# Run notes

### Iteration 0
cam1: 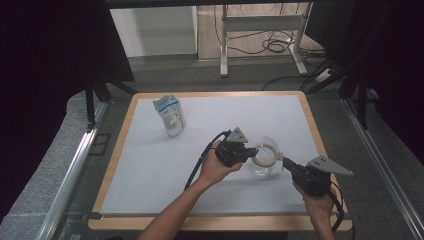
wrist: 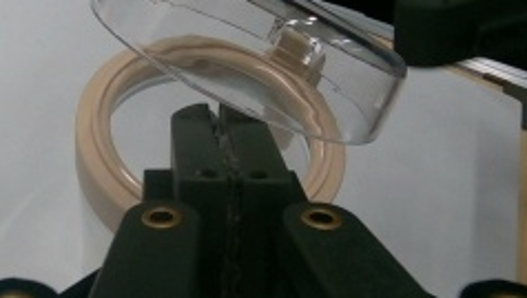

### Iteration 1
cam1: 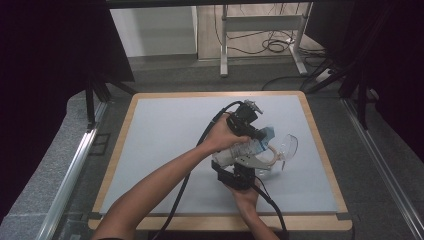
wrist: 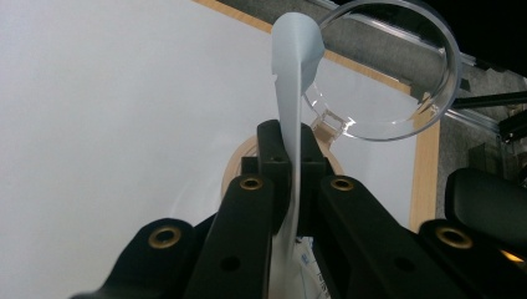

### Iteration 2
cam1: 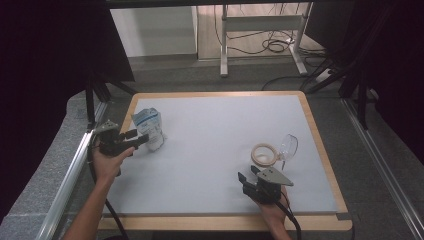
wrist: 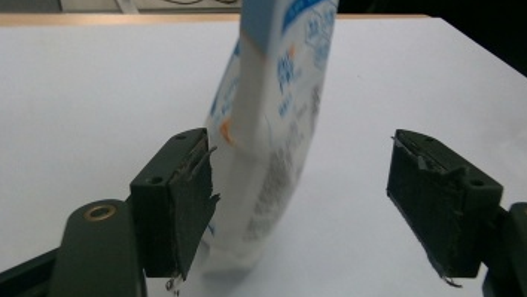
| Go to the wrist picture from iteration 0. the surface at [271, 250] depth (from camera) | 8.8 centimetres |
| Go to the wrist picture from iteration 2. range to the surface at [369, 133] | 31.6 centimetres |
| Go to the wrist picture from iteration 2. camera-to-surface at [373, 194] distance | 25.8 centimetres |
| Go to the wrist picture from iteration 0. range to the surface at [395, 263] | 7.1 centimetres |
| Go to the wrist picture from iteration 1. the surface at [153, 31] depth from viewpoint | 31.1 centimetres |
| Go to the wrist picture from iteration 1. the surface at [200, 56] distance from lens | 31.1 centimetres |
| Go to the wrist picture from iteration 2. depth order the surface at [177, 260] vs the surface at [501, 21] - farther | the surface at [501, 21] |
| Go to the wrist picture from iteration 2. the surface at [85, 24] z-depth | 34.3 centimetres |
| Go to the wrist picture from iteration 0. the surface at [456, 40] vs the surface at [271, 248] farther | the surface at [456, 40] |
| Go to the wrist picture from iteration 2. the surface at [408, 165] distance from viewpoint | 9.6 centimetres |
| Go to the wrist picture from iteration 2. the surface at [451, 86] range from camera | 43.4 centimetres |
